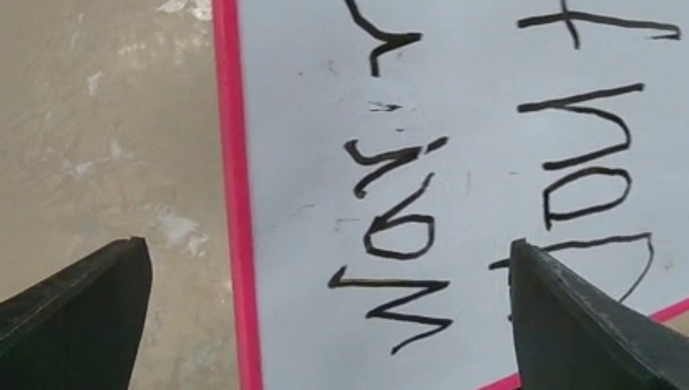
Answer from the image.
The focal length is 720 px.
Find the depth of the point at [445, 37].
About 22.8 cm.
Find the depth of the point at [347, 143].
About 21.8 cm.
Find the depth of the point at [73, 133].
About 38.3 cm.
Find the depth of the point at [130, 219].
About 39.6 cm.
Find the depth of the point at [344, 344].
About 23.5 cm.
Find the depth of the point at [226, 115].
About 19.6 cm.
